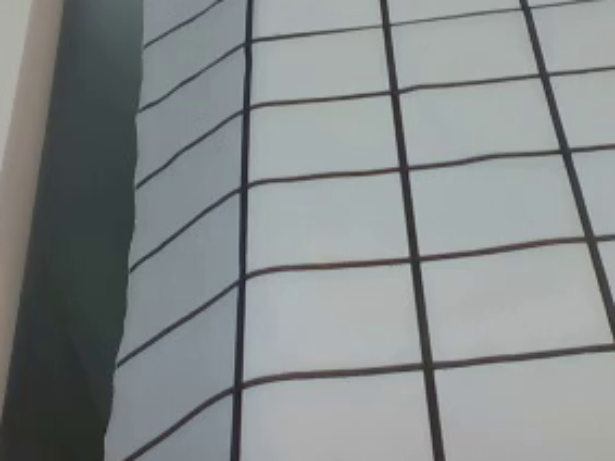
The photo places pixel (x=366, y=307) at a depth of 15 in.
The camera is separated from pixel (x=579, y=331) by 14 in.
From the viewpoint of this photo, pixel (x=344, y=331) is 15 in away.
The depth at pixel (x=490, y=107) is 17 in.
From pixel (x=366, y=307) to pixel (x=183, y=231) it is 3 in.
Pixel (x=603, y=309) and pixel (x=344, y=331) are 3 in apart.
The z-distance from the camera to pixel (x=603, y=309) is 14 in.
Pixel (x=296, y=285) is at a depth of 15 in.
